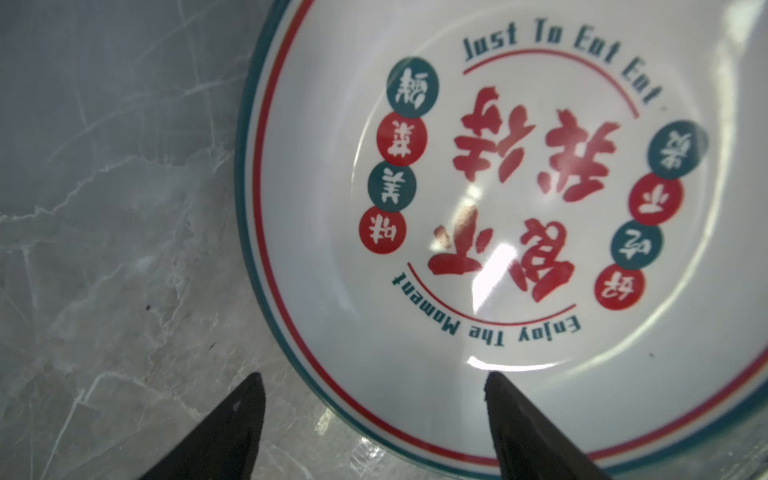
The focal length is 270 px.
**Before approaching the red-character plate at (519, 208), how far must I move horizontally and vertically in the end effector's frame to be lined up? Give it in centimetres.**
right by 5.6 cm, up by 4.9 cm

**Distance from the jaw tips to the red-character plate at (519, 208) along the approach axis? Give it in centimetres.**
3.3 cm

